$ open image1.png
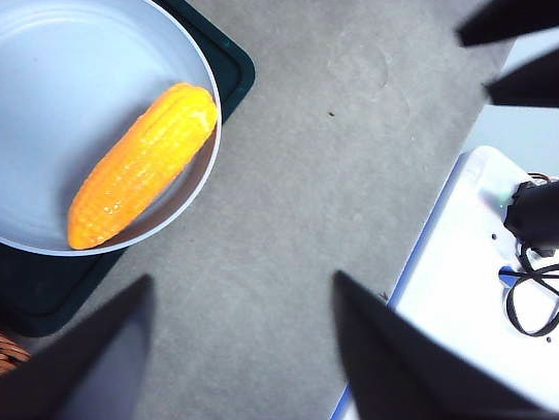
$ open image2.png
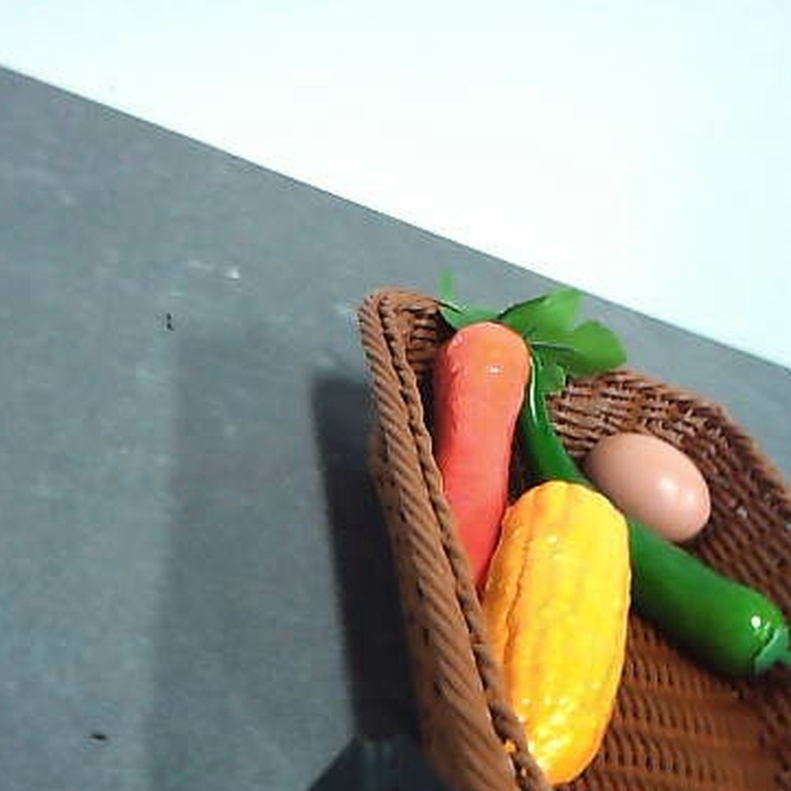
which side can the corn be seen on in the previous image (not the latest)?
left

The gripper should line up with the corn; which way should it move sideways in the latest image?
right

